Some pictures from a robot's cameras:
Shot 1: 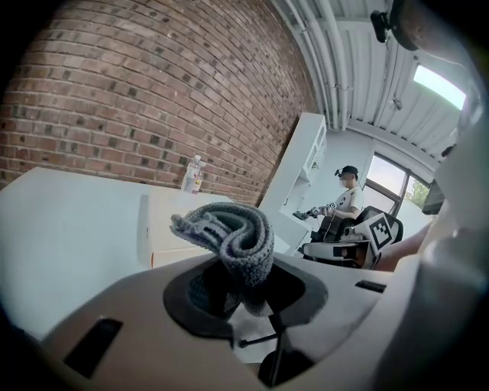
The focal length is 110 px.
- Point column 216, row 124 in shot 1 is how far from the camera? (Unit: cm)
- 64.0 centimeters.
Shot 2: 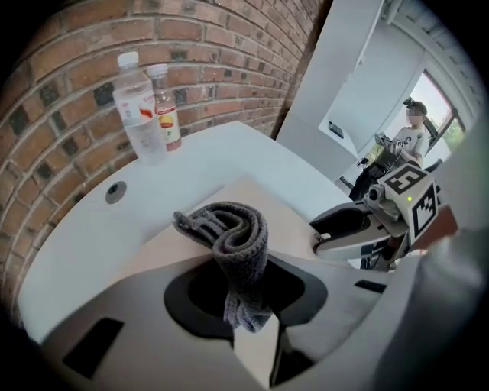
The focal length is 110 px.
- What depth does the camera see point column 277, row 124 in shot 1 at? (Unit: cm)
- 101.1 centimeters.
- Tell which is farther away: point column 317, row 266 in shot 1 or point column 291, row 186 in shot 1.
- Point column 291, row 186 in shot 1.
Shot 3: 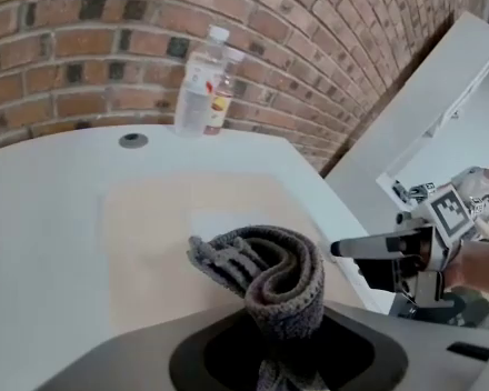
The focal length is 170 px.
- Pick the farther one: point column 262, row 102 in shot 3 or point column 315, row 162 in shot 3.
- Point column 315, row 162 in shot 3.
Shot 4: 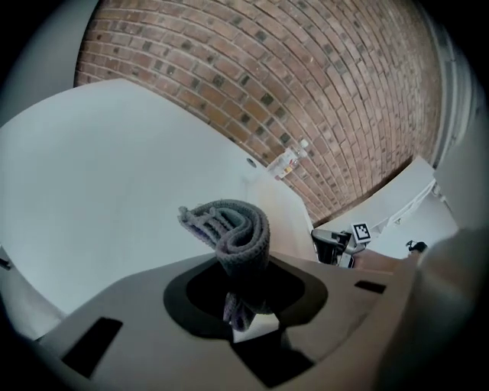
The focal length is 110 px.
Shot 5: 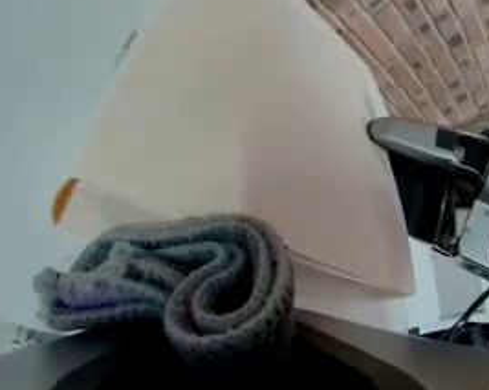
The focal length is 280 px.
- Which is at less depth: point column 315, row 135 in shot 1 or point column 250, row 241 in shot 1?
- Point column 250, row 241 in shot 1.
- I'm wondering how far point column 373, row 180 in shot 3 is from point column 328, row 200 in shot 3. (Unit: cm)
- 61.2 centimeters.
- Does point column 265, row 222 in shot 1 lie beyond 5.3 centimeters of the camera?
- Yes.
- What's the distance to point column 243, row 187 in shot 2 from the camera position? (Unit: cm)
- 17.4 centimeters.
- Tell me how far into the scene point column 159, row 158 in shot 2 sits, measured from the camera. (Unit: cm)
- 22.9 centimeters.
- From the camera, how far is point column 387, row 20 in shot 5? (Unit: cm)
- 56.3 centimeters.
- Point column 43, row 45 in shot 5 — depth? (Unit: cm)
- 13.6 centimeters.
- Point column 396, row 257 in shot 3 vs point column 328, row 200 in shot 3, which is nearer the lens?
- Point column 396, row 257 in shot 3.
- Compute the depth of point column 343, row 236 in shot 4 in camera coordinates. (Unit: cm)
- 26.7 centimeters.
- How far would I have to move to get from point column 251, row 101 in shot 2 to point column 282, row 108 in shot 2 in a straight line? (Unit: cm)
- 46.4 centimeters.
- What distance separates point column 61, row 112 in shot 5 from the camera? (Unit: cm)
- 13.5 centimeters.
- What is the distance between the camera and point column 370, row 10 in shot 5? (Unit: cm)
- 54.1 centimeters.
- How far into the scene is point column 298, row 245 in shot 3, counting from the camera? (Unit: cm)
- 8.6 centimeters.
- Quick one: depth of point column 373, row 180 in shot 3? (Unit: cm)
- 77.2 centimeters.
